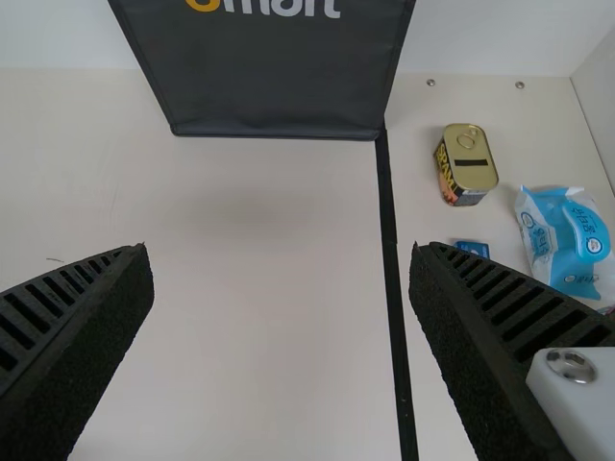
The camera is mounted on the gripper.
What's the distance from my viewpoint to the blue-white packet at 567,240?
Answer:
16.4 in
I'd like the distance from the camera to the gold-topped tin at 468,164.
Answer:
18.5 in
Depth reading at the point at 327,264?
Answer:
18.0 in
What is the distance between the gold-topped tin at 468,164 and the blue-white packet at 567,240, measured point to point?
Answer:
5.5 in
depth from camera for the point at 243,60
Answer:
16.7 in
